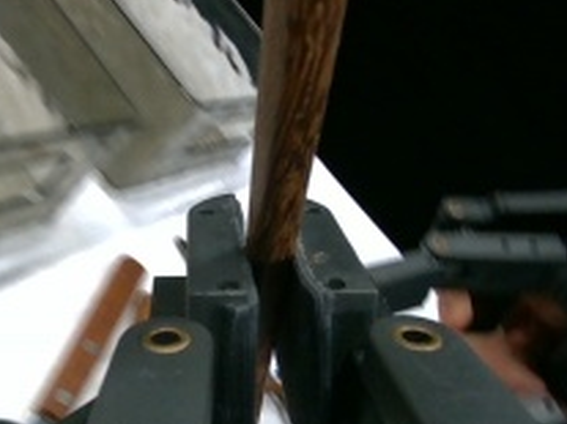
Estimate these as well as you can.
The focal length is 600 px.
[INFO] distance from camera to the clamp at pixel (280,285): 0.09 meters.
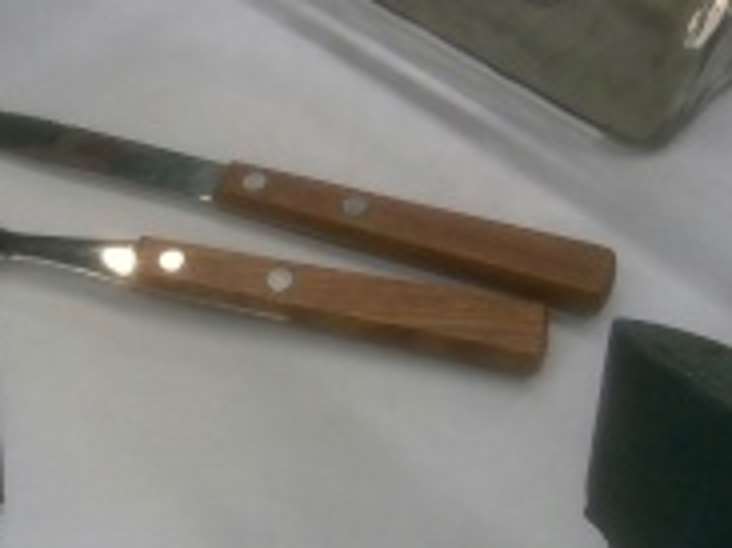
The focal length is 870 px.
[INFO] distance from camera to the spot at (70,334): 0.21 meters.
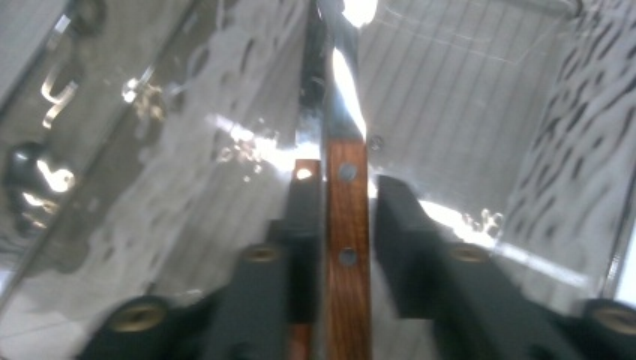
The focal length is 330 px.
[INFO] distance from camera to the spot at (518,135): 0.17 meters.
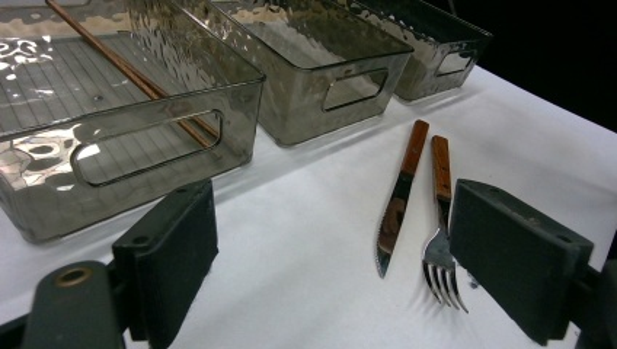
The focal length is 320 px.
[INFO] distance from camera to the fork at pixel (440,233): 0.24 meters.
